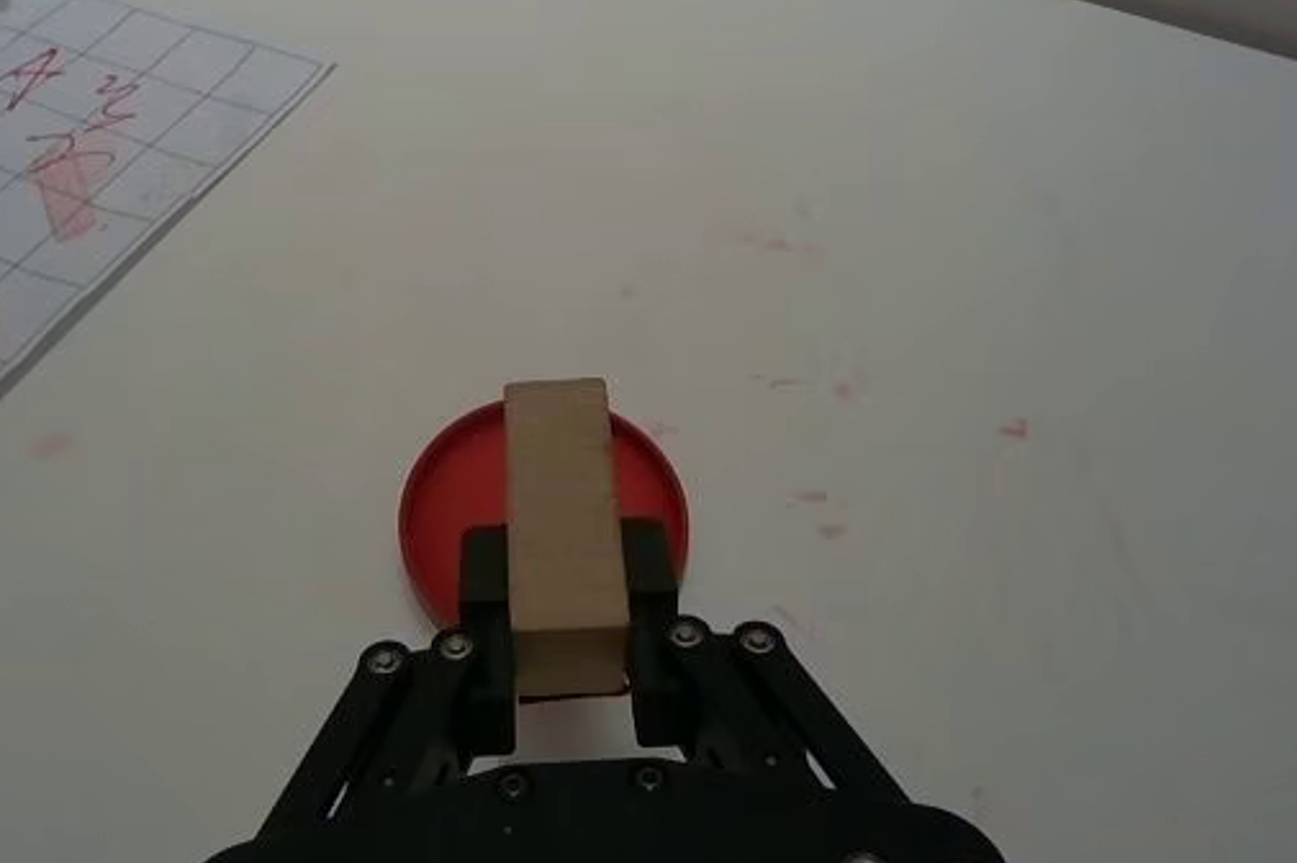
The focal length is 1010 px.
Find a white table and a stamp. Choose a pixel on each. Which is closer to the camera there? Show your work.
White table: pixel (954, 163), depth ≈ 32.9 cm
Stamp: pixel (563, 538), depth ≈ 16.1 cm
Comparison: 16.1 < 32.9
Closer to the camera: stamp
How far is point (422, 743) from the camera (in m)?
0.129
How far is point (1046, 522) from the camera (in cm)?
24.8
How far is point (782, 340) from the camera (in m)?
0.282
